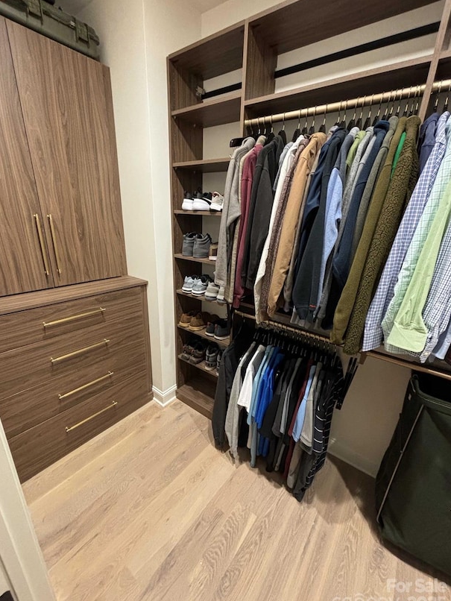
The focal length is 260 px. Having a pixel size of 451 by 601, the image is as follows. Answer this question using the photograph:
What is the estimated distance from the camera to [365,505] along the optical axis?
133 centimetres

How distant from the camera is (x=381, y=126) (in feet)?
2.91

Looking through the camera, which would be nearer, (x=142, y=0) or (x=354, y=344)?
(x=354, y=344)

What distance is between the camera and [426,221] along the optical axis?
78cm

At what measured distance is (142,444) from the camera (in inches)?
64.8

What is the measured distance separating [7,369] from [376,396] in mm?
1884

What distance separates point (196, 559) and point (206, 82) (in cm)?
262

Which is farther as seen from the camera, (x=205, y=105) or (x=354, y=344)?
(x=205, y=105)

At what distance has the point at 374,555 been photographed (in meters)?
1.14

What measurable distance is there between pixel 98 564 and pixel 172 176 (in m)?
2.00

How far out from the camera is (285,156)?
1053mm

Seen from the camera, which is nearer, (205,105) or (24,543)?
(24,543)

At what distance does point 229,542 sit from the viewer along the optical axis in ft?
3.81

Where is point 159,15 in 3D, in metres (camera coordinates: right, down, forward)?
(-0.35, -1.52, 1.41)

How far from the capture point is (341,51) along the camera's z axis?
124 cm

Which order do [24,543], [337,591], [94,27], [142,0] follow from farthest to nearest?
[94,27], [142,0], [337,591], [24,543]

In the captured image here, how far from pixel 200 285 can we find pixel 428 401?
129 centimetres

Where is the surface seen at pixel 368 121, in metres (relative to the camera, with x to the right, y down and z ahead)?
(0.57, -0.71, 1.03)

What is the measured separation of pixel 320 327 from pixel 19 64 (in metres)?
1.86

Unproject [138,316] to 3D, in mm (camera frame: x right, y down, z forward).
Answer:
(-606, 114, 1786)

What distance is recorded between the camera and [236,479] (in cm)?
145

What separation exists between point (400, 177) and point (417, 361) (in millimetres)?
667

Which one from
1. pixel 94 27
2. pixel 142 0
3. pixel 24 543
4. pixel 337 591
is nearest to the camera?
pixel 24 543
